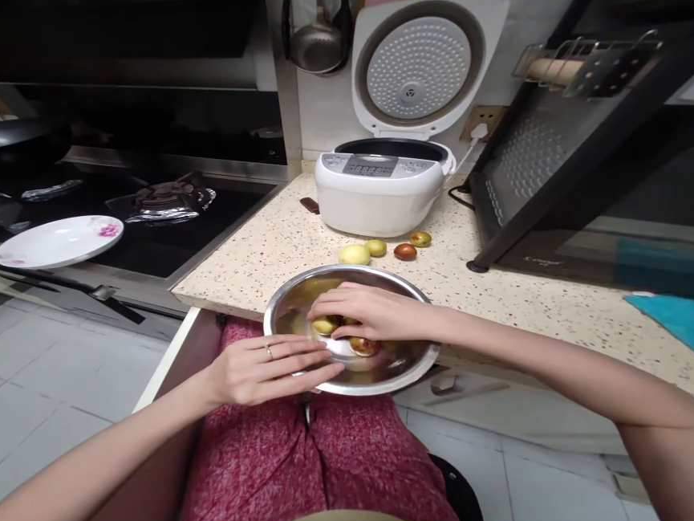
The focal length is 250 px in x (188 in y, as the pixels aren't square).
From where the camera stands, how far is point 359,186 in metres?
0.373

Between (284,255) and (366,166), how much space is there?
23.8cm

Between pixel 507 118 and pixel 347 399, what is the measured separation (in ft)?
2.558

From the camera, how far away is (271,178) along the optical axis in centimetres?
81.9

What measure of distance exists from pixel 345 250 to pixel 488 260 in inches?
9.24

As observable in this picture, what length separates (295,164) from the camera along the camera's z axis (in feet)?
2.194

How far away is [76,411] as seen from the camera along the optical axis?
89.3 centimetres

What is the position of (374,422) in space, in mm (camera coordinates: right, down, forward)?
(42, 345, 424)

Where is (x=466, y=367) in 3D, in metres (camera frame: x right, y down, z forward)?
(0.150, 0.181, 0.346)

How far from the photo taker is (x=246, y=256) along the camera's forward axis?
44.2cm

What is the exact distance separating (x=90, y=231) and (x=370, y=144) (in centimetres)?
61.5

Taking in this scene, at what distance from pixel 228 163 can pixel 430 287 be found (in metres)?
0.817

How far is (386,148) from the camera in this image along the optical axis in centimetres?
49.5

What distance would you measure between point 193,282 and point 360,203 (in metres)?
0.322

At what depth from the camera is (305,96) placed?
58.5cm

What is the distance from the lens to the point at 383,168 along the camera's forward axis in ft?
1.230

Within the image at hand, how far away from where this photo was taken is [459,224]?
1.871 ft

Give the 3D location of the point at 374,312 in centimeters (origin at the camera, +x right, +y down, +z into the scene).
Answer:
(2.6, 7.0, 26.3)
